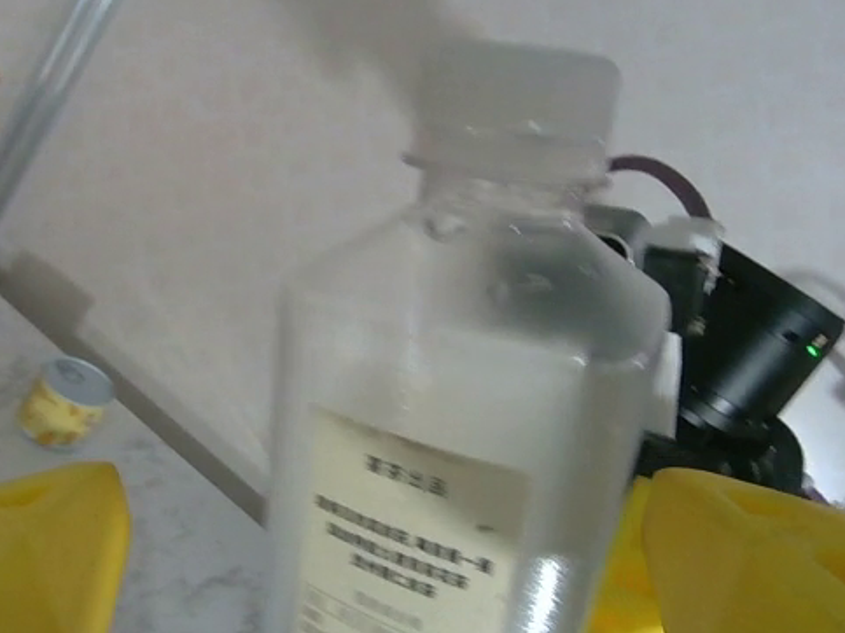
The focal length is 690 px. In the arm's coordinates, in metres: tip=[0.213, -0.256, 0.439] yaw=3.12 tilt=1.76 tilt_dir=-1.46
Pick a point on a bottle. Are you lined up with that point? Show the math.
Bottle: pixel (464, 364)
Going straight down, the gripper lands at: (385, 500)
Error right in the image: about -0.003 m
Error up in the image: about -0.001 m
Image right, in the arm's axes = (cos(yaw), sin(yaw)) = (cos(3.12), sin(3.12)) = (-1.000, 0.022)
Image up, in the arm's axes = (-sin(yaw), cos(yaw)) = (-0.022, -1.000)
Move = error right * image right + error up * image up = -0.003 * (-1.000, 0.022) + (-0.001) * (-0.022, -1.000) = (0.003, 0.001) m
New position = tip + move = (0.213, -0.256) + (0.003, 0.001) = (0.216, -0.255) m
Length of the move = sqrt(0.003^2 + 0.001^2) = 0.003 m
Lined up (within 0.02 m)? 0.003 < 0.02, so yes
